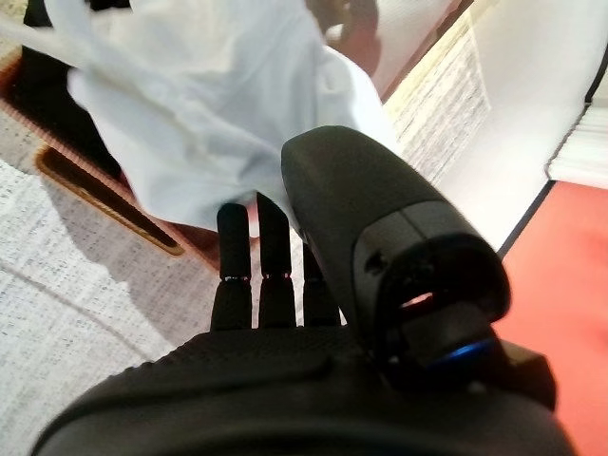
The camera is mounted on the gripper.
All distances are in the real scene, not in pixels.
Q: For the log: distance between the spot at pixel 415,49 and the spot at pixel 415,15?
A: 6.5 cm
Q: Along the viewing direction, how far away is the spot at pixel 470,251?
A: 4.8 cm
Q: Please report the distance between the lens and the spot at pixel 395,339.
A: 5.0 cm
Q: How far apart are the spot at pixel 440,245 and the spot at pixel 470,251 in real space, point to point?
A: 0.6 cm
Q: Which object lies further away from the lens, the spot at pixel 362,60 or the spot at pixel 440,245?
A: The spot at pixel 362,60
Q: If you stretched a string from the spot at pixel 395,339 straight to the spot at pixel 395,65, how long would it be?
A: 59.1 cm
Q: what is distance of the spot at pixel 395,65 to the camera
A: 52.9 cm
